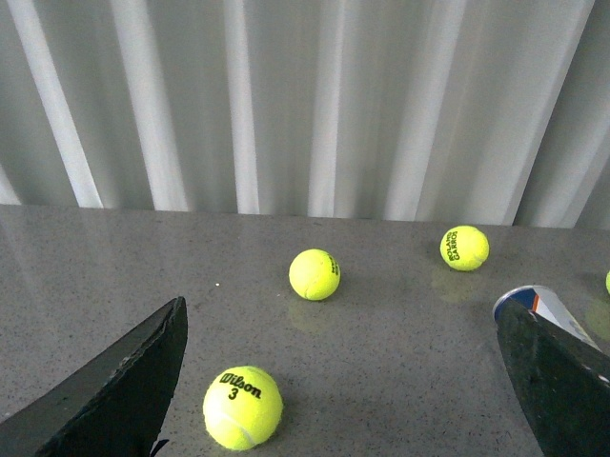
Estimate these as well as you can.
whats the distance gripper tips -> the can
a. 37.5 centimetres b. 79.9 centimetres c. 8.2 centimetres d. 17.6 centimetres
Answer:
a. 37.5 centimetres
